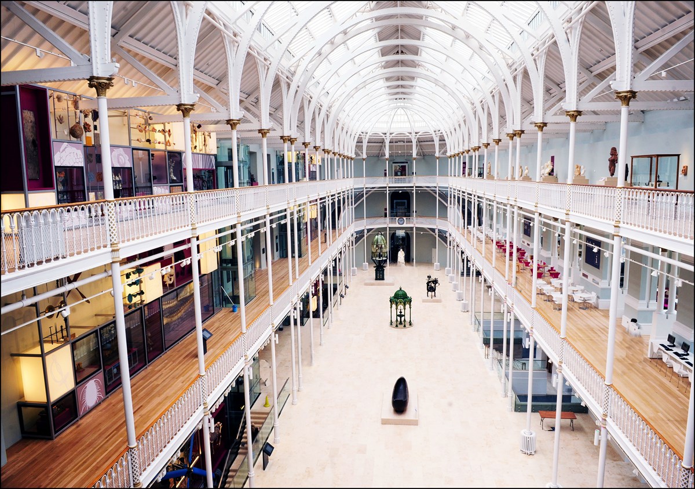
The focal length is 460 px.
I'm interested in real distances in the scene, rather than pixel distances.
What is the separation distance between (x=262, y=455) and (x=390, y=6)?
58.7 feet

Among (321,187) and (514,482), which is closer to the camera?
(514,482)

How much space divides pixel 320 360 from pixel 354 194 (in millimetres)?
25906

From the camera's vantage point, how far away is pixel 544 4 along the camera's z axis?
505 centimetres

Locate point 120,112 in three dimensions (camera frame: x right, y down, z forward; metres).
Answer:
(-7.25, -4.22, 14.78)

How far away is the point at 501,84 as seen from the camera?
1878 centimetres

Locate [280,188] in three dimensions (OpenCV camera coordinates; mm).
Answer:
(-2576, -2145, 17641)

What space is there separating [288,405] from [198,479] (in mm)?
5625

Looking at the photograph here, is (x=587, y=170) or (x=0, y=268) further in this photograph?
(x=587, y=170)

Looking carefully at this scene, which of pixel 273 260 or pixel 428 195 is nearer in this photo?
pixel 273 260

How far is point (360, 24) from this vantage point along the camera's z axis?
2006 cm

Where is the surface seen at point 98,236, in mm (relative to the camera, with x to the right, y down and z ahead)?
(-4640, -140, 8617)

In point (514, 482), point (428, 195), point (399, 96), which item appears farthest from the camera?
point (428, 195)

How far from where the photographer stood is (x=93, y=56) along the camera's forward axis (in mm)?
7395

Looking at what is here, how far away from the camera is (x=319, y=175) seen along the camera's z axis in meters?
41.6

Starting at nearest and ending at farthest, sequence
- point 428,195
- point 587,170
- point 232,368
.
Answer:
point 232,368 → point 587,170 → point 428,195

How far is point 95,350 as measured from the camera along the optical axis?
1187 cm

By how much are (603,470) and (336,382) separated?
40.3ft

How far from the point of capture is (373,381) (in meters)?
19.9

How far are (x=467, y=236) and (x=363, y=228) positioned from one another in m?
12.4

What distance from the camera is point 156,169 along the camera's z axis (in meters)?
16.8

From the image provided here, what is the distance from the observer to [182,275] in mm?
16672

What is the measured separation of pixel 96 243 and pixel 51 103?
5728mm
